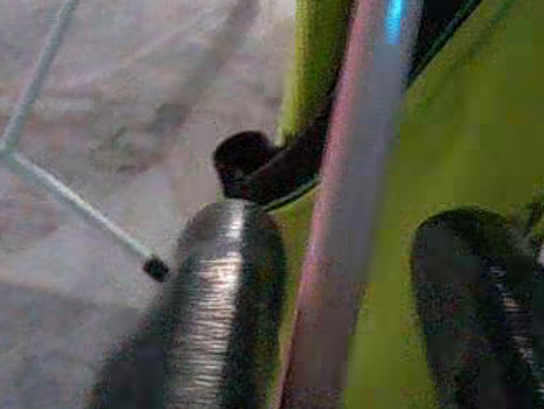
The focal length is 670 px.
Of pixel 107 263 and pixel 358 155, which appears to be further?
pixel 107 263

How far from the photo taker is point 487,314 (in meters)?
0.072

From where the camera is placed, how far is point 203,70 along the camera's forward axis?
39.48 inches

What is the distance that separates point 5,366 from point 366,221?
0.890 m

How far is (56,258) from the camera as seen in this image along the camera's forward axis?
920 mm

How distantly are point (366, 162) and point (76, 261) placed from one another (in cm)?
87.8

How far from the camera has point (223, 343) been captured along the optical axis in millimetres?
63

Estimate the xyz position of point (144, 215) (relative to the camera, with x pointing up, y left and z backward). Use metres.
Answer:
(-0.015, 0.173, -0.917)

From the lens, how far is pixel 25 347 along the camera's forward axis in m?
0.876

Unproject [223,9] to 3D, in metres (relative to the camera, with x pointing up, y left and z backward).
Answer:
(0.305, 0.076, -1.047)

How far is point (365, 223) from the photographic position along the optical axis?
0.080 meters

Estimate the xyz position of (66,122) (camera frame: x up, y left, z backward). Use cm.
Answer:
(12.2, 30.7, -101.4)

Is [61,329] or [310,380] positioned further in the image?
[61,329]

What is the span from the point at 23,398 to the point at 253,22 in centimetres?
61.7

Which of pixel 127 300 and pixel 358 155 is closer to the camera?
pixel 358 155

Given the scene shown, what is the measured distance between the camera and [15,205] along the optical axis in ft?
3.186

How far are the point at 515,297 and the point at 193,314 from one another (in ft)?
0.113

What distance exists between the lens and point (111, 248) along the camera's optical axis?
90.7 cm

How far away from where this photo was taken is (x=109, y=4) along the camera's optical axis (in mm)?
1104

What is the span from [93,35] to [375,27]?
1073 millimetres

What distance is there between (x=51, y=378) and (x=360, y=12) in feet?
2.804
